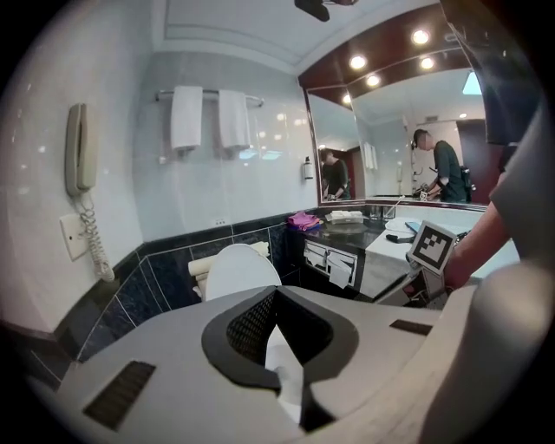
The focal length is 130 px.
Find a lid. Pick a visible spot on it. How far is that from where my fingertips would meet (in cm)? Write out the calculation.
Where the fingertips would meet: pixel (283, 280), depth ~ 11.0 cm
Lid: pixel (241, 268), depth ~ 54.0 cm
Ahead = object depth - fingertip depth = 54.0 - 11.0 = 43.0 cm
Right of the fingertips ~ -15.1 cm
Down from the fingertips ~ 15.7 cm
Distance = sqrt(ahead**2 + right**2 + down**2) = sqrt(43.0**2 + (-15.1)**2 + 15.7**2) = 48.2 cm
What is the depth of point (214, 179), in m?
0.625
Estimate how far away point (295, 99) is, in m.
0.822
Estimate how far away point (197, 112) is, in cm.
45.3
